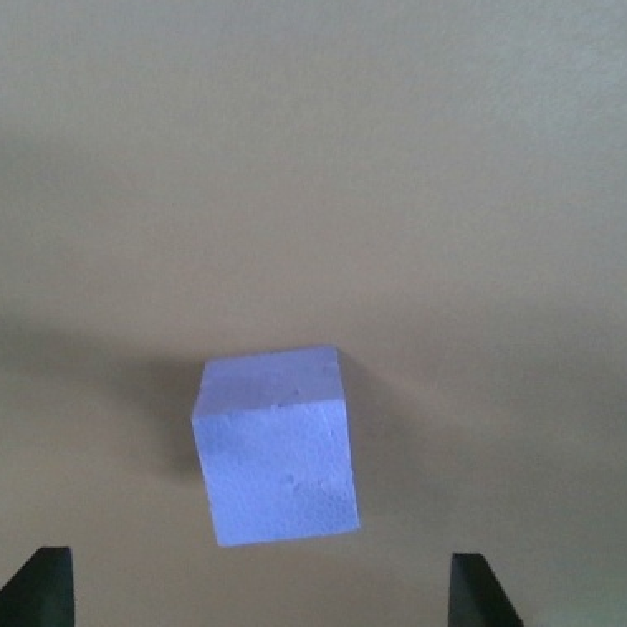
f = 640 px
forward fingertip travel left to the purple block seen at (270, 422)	3.0 inches
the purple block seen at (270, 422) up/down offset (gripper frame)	1.0 inches up
